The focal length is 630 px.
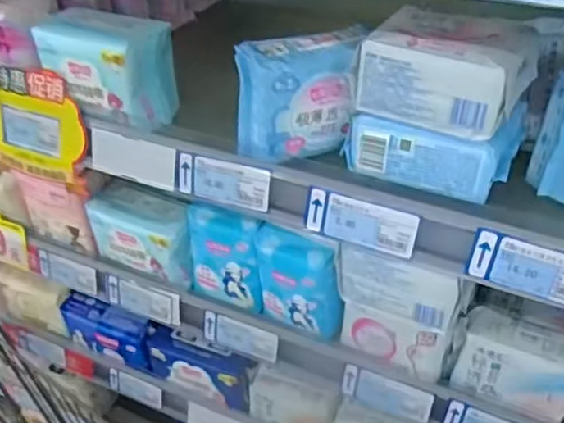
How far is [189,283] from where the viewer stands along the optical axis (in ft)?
2.368

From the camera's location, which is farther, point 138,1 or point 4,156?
point 138,1

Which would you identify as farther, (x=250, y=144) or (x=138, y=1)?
(x=138, y=1)

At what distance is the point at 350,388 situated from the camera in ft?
2.064

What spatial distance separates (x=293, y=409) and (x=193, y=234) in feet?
0.861

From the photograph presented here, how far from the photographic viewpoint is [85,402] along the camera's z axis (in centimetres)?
100.3

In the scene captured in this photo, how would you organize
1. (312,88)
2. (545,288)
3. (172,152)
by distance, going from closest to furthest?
(545,288), (312,88), (172,152)

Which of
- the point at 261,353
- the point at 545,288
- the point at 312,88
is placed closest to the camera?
the point at 545,288

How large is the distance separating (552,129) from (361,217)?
0.517ft

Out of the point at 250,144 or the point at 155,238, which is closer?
the point at 250,144

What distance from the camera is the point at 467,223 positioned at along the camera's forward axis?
511 mm

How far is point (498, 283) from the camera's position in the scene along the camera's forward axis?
479 mm

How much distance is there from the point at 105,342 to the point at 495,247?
0.591 meters

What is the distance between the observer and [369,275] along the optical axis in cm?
56.1

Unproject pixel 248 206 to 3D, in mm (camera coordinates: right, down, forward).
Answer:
(-30, -2, 557)

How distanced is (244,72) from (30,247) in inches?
17.07

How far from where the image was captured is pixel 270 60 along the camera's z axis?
1.695ft

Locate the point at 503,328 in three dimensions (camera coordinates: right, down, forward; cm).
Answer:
(19.6, 10.6, 55.5)

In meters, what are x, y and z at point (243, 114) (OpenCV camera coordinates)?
(-0.033, -0.078, 0.546)

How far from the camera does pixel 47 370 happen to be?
0.989m

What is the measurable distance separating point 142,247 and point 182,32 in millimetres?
350

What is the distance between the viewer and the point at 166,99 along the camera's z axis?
2.050 ft

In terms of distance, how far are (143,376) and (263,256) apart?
36.8cm
